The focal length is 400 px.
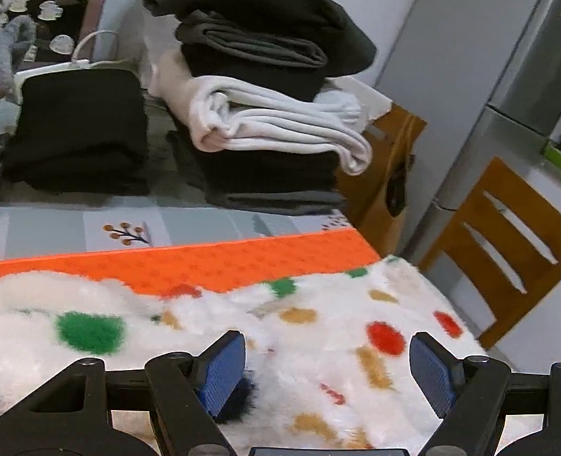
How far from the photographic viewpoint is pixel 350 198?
121.6cm

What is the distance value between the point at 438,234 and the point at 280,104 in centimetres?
97.5

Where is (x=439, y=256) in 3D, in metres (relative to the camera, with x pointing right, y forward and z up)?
(0.498, 1.201, -0.090)

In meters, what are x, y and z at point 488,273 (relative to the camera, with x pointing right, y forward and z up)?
(0.582, 1.021, -0.127)

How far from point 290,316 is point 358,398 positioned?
0.374 feet

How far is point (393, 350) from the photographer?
33.2cm

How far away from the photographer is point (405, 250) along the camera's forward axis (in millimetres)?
1433

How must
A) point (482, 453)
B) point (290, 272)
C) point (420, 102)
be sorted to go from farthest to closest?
point (420, 102) > point (290, 272) > point (482, 453)

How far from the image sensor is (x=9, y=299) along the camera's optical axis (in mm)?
226

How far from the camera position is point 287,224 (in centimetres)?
58.6

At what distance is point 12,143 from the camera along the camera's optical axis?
39.4 centimetres

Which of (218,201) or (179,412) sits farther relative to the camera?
(218,201)

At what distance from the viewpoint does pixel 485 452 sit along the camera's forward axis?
0.06 m

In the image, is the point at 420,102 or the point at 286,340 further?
the point at 420,102

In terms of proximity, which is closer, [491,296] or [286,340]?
[286,340]

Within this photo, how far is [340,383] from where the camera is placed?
0.26 meters

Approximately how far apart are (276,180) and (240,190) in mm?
55

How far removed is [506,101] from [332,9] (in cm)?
86.0

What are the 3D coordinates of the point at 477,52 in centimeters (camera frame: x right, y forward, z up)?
(62.6, 111.9, 58.4)

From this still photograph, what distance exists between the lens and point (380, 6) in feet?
4.16

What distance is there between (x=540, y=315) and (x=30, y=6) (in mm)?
2070

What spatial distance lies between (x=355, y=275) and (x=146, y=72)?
648mm

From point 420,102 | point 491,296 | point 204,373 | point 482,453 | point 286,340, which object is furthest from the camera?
point 420,102
